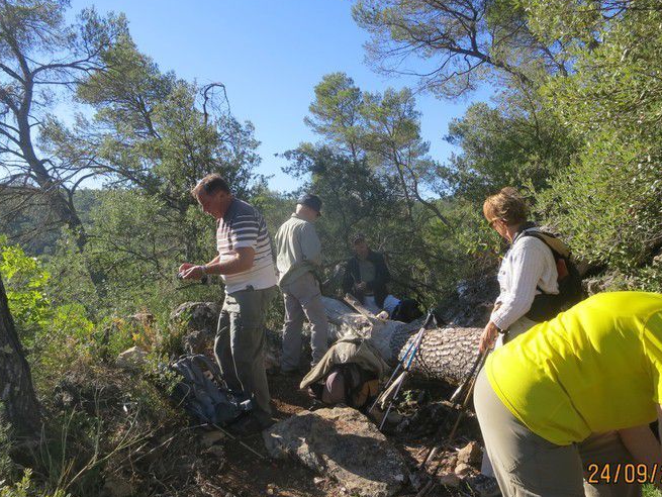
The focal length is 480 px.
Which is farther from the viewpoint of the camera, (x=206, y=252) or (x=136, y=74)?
(x=136, y=74)

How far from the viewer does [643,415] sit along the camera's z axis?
1.45m

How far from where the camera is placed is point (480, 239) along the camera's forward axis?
6137 millimetres

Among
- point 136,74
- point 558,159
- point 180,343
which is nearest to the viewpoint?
point 180,343

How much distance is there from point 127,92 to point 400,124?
7.01 metres

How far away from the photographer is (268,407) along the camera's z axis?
11.8ft

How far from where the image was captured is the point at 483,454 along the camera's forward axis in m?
3.09

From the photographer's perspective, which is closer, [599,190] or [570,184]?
[599,190]

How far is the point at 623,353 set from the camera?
1364 millimetres

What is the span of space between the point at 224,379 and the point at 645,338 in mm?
3096

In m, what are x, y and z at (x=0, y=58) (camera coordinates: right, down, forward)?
(-7.29, -4.21, 11.17)

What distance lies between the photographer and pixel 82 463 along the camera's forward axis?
2.61m

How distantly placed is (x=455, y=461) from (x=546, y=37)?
10.8 feet

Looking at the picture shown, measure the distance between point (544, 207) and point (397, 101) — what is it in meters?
10.4

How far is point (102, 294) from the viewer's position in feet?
22.3

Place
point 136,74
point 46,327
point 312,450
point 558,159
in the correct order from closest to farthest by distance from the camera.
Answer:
point 312,450 → point 46,327 → point 558,159 → point 136,74

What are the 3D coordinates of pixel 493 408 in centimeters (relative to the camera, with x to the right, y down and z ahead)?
(55, 54, 160)

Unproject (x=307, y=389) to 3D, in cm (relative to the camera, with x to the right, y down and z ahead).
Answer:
(-21, 129, 441)

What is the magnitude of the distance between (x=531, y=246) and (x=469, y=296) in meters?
4.42

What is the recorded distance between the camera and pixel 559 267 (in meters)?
2.50

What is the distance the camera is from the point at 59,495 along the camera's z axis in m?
2.15

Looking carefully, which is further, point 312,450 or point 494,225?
point 312,450

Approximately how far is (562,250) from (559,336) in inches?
43.8
